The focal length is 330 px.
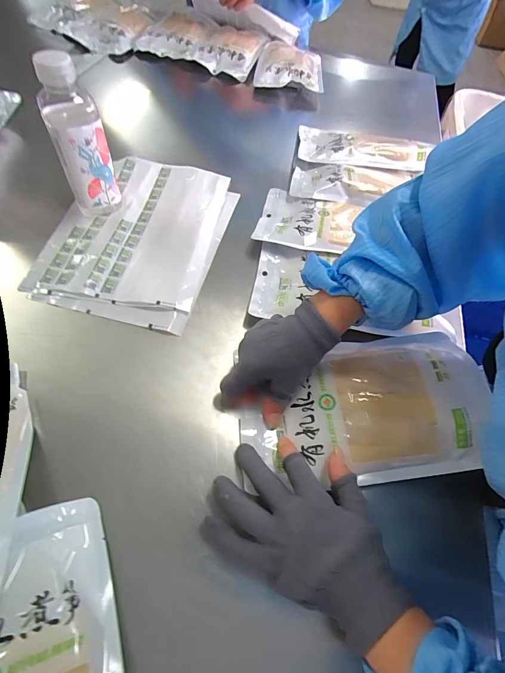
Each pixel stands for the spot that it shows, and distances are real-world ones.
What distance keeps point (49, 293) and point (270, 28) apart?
0.91 meters

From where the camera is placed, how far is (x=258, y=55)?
2.812ft

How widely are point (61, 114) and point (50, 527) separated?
0.45m

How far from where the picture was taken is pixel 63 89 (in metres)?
0.37

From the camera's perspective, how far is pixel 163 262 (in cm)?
44.3

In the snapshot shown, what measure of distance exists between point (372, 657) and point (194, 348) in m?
0.31

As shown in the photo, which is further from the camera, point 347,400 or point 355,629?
point 347,400

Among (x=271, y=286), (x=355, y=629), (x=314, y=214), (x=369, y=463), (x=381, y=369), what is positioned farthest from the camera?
(x=314, y=214)

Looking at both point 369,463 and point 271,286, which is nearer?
point 369,463

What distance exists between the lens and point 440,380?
0.34 metres

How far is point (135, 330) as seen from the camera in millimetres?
400

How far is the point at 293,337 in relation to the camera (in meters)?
0.32

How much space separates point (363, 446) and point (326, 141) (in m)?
0.59

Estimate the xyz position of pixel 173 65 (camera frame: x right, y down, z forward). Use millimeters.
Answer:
(-187, -640, 786)

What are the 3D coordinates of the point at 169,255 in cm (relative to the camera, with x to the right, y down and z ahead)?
(-11.4, -11.0, 45.4)

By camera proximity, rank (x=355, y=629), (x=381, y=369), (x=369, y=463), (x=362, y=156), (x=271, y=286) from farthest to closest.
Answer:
(x=362, y=156), (x=271, y=286), (x=381, y=369), (x=369, y=463), (x=355, y=629)

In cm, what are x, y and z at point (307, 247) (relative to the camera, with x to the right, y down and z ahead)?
(7.8, -12.6, 47.2)

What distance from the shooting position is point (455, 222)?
264 mm

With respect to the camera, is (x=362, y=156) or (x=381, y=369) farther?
(x=362, y=156)

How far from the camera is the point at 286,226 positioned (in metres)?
0.49

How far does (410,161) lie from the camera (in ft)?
1.98

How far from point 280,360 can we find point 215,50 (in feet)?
2.89

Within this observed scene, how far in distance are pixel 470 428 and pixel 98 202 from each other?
53.8 centimetres
